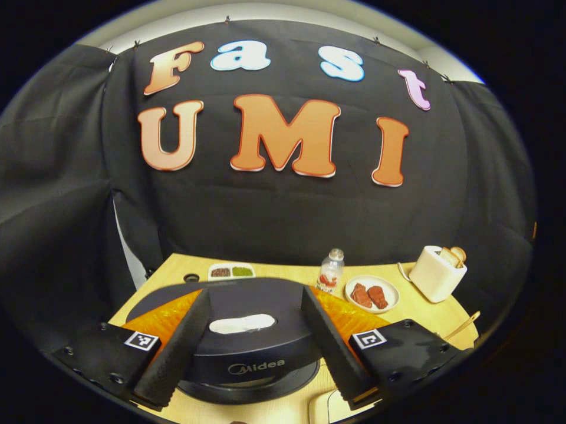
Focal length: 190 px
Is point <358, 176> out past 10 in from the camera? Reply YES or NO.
YES
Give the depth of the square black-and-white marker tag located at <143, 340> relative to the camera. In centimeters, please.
4.9 cm
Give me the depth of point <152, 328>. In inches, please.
2.6 in
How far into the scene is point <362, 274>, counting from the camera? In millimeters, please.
667 mm
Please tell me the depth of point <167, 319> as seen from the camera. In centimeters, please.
8.1 cm
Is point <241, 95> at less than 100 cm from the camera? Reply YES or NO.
YES
